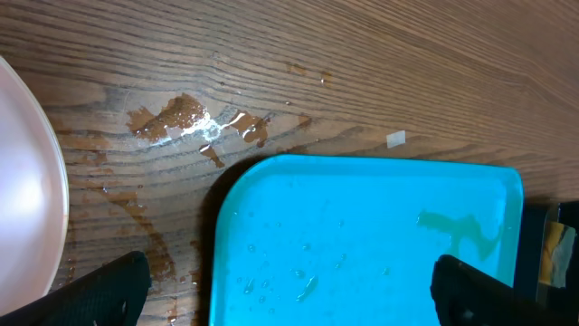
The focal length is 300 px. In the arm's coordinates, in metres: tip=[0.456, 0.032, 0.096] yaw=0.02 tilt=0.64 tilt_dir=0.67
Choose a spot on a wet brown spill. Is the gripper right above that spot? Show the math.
Wet brown spill: pixel (185, 119)
Spot straight below the gripper: (203, 204)
Gap right in the picture ≈ -0.009 m
Gap up in the picture ≈ 0.053 m
Picture right, in the arm's axes = (cos(yaw), sin(yaw)) = (cos(0.02), sin(0.02)) = (1.000, 0.020)
Picture up, in the arm's axes = (-sin(yaw), cos(yaw)) = (-0.020, 1.000)
Move = gap right × picture right + gap up × picture up = -0.009 × (1.000, 0.020) + 0.053 × (-0.020, 1.000) = (-0.010, 0.053) m
New position = tip + move = (0.456, 0.032) + (-0.010, 0.053) = (0.446, 0.085) m
Distance to move = √((-0.010)² + 0.053²) = 0.054 m
Lined up (within 0.02 m)? 0.054 ≥ 0.02, so no
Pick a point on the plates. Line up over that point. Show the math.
Plates: pixel (26, 208)
Spot straight below the gripper: (203, 204)
Gap right in the picture ≈ -0.083 m
Gap up in the picture ≈ 0.010 m
Picture right, in the arm's axes = (cos(yaw), sin(yaw)) = (cos(0.02), sin(0.02)) = (1.000, 0.020)
Picture up, in the arm's axes = (-sin(yaw), cos(yaw)) = (-0.020, 1.000)
Move = gap right × picture right + gap up × picture up = -0.083 × (1.000, 0.020) + 0.010 × (-0.020, 1.000) = (-0.083, 0.008) m
New position = tip + move = (0.456, 0.032) + (-0.083, 0.008) = (0.373, 0.040) m
Distance to move = √((-0.083)² + 0.008²) = 0.083 m
Lined up before moving (within 0.02 m)? 0.083 ≥ 0.02, so no
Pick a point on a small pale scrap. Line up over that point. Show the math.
Small pale scrap: pixel (396, 139)
Spot straight below the gripper: (203, 204)
Gap right in the picture ≈ 0.180 m
Gap up in the picture ≈ 0.042 m
Picture right, in the arm's axes = (cos(yaw), sin(yaw)) = (cos(0.02), sin(0.02)) = (1.000, 0.020)
Picture up, in the arm's axes = (-sin(yaw), cos(yaw)) = (-0.020, 1.000)
Move = gap right × picture right + gap up × picture up = 0.180 × (1.000, 0.020) + 0.042 × (-0.020, 1.000) = (0.179, 0.046) m
New position = tip + move = (0.456, 0.032) + (0.179, 0.046) = (0.635, 0.078) m
Distance to move = √(0.179² + 0.046²) = 0.185 m
Lined up before moving (within 0.02 m)? 0.185 ≥ 0.02, so no
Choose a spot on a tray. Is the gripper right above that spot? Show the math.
Tray: pixel (363, 236)
Spot straight below the gripper: (203, 204)
Gap right in the picture ≈ 0.139 m
Gap up in the picture ≈ -0.043 m
Picture right, in the arm's axes = (cos(yaw), sin(yaw)) = (cos(0.02), sin(0.02)) = (1.000, 0.020)
Picture up, in the arm's axes = (-sin(yaw), cos(yaw)) = (-0.020, 1.000)
Move = gap right × picture right + gap up × picture up = 0.139 × (1.000, 0.020) + (-0.043) × (-0.020, 1.000) = (0.140, -0.040) m
New position = tip + move = (0.456, 0.032) + (0.140, -0.040) = (0.596, -0.008) m
Distance to move = √(0.140² + (-0.040)²) = 0.146 m
Lined up (within 0.02 m)? 0.146 ≥ 0.02, so no
